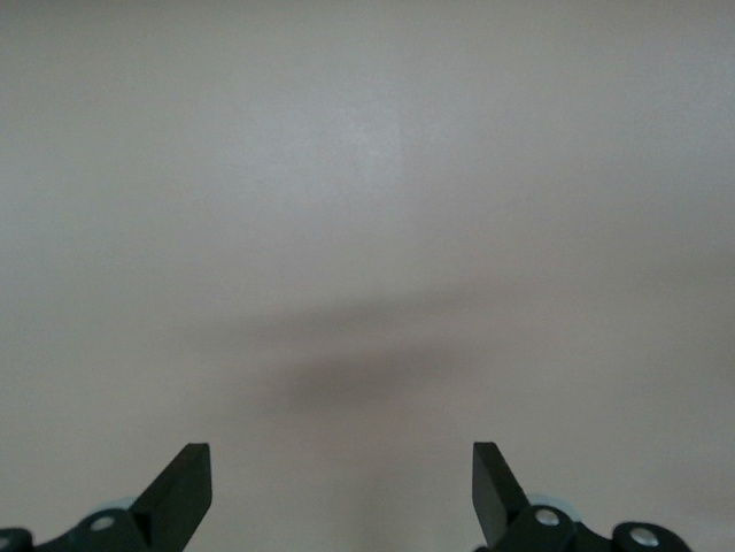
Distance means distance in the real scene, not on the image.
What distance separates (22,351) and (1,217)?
0.550 feet

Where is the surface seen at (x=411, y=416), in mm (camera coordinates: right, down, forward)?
(54, 181, 595)

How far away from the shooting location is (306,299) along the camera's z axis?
1.855 feet

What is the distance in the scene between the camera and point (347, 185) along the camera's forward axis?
54.7 cm

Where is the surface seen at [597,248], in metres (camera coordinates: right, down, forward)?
(0.292, -0.041, 0.571)

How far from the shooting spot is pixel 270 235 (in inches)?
21.71

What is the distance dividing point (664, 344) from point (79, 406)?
0.778 meters

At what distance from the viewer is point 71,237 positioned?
54.2cm

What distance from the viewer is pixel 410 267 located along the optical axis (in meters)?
0.565

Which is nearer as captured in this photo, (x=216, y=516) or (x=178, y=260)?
(x=178, y=260)

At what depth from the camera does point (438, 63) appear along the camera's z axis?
1.738ft

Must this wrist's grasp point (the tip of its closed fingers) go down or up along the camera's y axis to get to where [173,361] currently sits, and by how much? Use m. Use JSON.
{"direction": "down", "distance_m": 0.041}

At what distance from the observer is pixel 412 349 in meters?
0.581

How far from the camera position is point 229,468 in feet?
1.953

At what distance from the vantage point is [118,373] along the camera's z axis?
570mm

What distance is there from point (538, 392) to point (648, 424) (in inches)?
6.58

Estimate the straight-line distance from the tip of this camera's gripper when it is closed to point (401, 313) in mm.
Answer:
413

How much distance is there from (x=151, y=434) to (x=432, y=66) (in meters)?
0.588

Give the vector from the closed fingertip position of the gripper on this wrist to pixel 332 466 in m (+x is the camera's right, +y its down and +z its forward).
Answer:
(-0.042, 0.188, 0.436)

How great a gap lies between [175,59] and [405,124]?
0.281 metres

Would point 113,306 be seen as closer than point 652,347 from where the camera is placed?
Yes

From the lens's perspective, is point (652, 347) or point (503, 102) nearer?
point (503, 102)

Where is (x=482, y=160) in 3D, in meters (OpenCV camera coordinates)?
(0.138, -0.149, 0.549)

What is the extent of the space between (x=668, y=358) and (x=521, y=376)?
20.4cm

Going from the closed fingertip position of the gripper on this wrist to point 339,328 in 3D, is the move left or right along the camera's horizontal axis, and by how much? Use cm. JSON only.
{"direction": "left", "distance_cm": 3.0}
